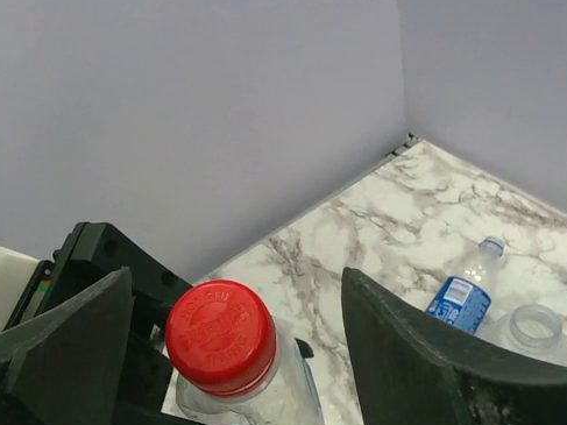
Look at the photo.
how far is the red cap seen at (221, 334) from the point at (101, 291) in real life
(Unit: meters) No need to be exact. About 0.04 meters
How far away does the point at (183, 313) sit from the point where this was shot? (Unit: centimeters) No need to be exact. About 14 centimeters
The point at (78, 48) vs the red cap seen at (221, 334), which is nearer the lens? The red cap seen at (221, 334)
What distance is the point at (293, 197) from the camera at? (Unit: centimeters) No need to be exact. About 86 centimeters
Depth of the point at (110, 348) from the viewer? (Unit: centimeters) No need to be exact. About 12 centimeters
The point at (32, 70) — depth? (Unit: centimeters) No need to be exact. About 51 centimeters
